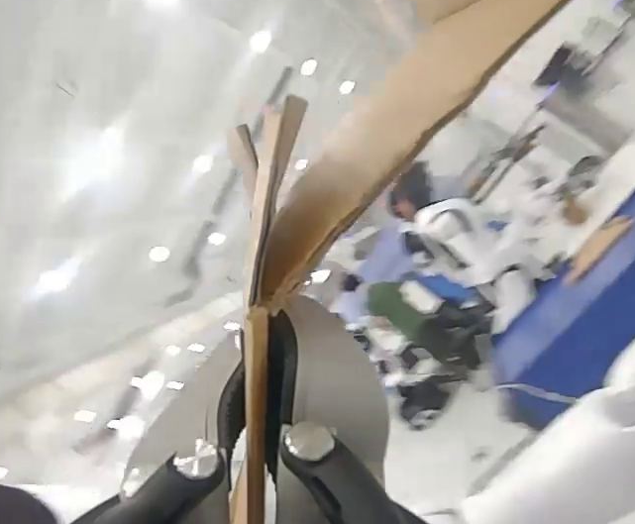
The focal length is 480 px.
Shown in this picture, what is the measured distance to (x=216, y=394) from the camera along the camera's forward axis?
0.101 meters

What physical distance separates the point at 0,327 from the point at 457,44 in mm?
4971

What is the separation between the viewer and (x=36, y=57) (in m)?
3.406

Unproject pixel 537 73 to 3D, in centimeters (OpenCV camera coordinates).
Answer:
(252.4, -212.9, 615.1)

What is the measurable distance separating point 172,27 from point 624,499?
4758mm

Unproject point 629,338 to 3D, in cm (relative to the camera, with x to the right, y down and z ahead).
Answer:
(71.8, 17.9, 117.9)

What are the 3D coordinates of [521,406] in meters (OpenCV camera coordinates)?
(0.542, 0.380, 1.293)

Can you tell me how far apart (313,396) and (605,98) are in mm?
6792

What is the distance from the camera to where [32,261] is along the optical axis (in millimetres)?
4063

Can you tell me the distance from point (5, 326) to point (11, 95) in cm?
210.2

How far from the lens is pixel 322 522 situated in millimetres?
76

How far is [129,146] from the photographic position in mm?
4458

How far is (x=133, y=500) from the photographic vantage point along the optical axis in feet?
0.236

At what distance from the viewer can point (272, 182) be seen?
111 mm

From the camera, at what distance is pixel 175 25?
14.178ft

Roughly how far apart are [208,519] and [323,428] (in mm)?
27

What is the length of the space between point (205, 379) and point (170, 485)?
0.106 feet

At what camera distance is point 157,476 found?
0.077 metres
